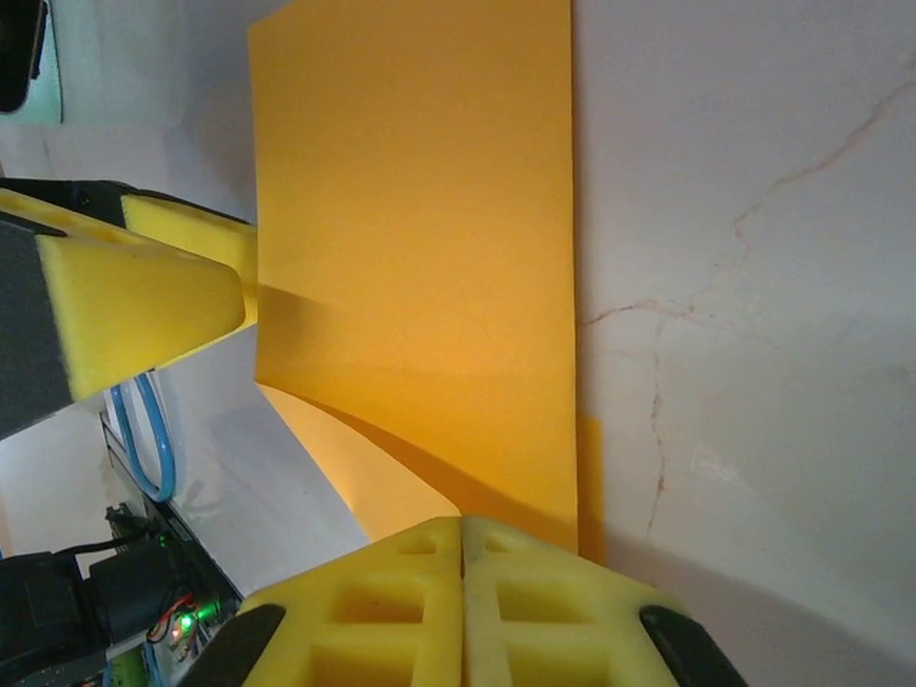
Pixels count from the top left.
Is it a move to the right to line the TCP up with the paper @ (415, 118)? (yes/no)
No

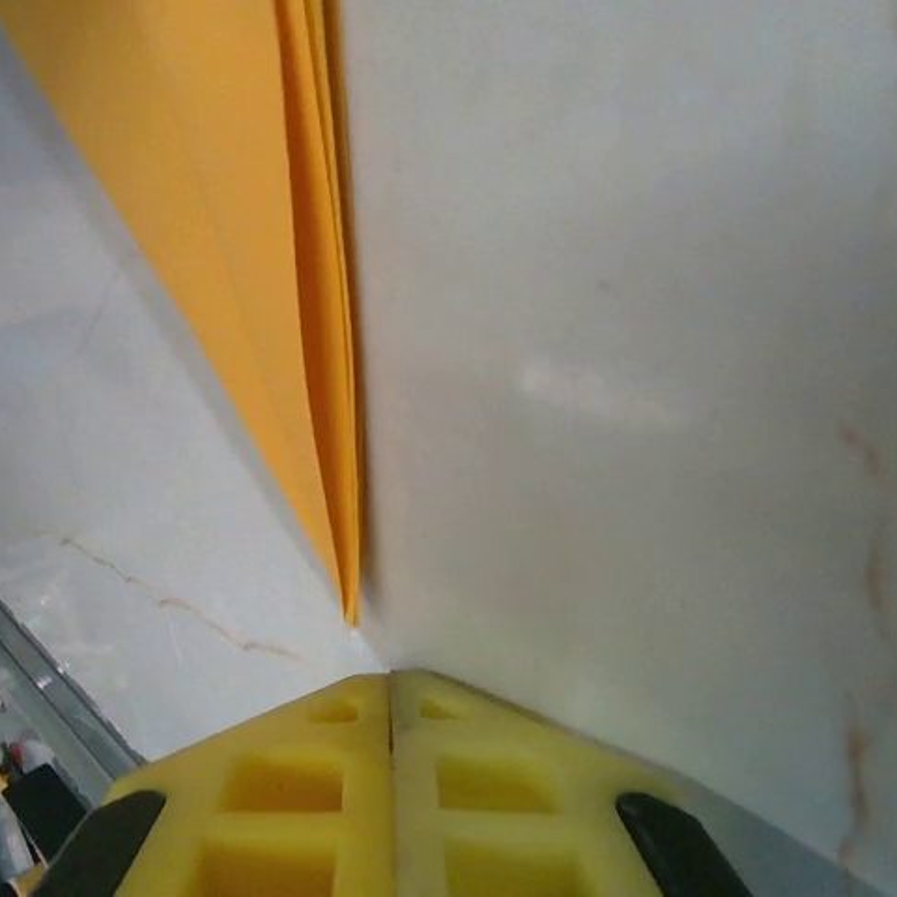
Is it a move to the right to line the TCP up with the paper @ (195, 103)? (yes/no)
No

